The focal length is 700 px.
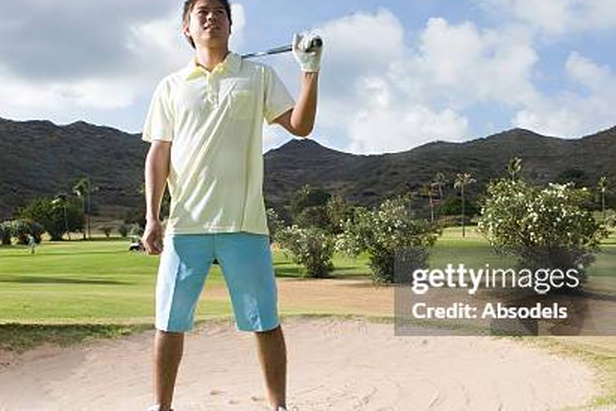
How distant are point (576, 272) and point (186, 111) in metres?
21.3

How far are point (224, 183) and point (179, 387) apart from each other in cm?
634

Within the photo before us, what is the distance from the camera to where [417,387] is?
32.6 feet

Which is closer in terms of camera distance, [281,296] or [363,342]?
[363,342]

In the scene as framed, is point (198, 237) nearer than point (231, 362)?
Yes

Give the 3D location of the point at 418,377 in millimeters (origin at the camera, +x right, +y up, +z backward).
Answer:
(1655, -2558, -10508)

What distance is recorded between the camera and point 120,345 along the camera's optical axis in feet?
38.4

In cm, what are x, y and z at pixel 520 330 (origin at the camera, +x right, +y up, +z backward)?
(495, -290, -1633)

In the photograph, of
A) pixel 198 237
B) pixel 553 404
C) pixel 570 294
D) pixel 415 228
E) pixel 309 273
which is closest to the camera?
pixel 198 237

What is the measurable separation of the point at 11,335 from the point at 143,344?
6.86 ft

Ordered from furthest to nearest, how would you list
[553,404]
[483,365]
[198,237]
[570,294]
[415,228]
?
[415,228] > [570,294] > [483,365] > [553,404] > [198,237]

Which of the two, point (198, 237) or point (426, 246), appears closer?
point (198, 237)

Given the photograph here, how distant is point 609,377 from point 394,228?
19375 millimetres

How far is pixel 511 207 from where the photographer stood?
73.3 ft

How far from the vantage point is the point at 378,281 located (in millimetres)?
29240

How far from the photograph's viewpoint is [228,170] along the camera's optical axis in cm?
450

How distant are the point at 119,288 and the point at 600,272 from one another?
2107 cm

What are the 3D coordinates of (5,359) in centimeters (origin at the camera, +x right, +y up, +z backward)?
(-461, -233, -1074)

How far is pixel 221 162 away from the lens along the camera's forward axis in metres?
4.51

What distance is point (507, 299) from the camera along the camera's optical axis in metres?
23.1

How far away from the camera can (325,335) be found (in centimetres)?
1309

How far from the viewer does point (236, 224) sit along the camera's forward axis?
4.46 m

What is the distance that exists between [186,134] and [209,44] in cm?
64
